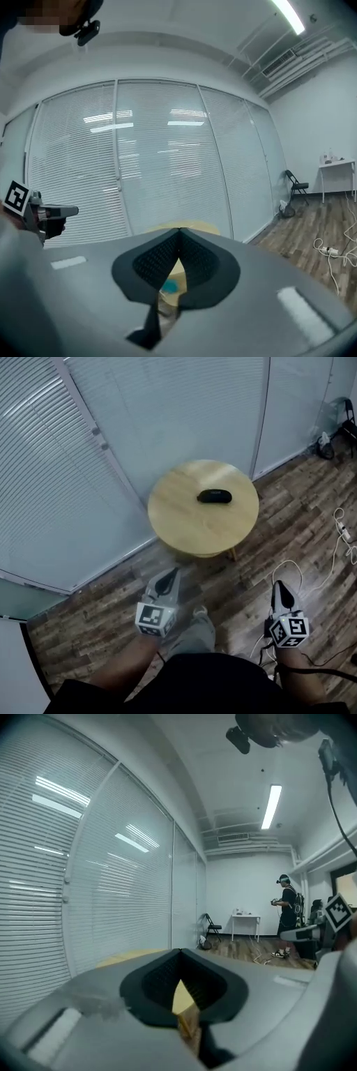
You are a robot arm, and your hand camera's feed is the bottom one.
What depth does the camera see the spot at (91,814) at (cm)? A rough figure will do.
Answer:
The camera is separated from the spot at (91,814) by 51cm.
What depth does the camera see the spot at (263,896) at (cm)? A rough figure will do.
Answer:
The spot at (263,896) is at a depth of 284cm.
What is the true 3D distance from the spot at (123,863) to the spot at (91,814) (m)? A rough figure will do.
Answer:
The distance from the spot at (123,863) to the spot at (91,814) is 0.45m.
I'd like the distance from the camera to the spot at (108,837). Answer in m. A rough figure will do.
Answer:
Looking through the camera, the spot at (108,837) is about 0.66m away.
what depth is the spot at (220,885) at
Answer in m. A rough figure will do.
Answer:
The spot at (220,885) lies at roughly 3.37m from the camera.
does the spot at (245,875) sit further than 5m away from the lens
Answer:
No
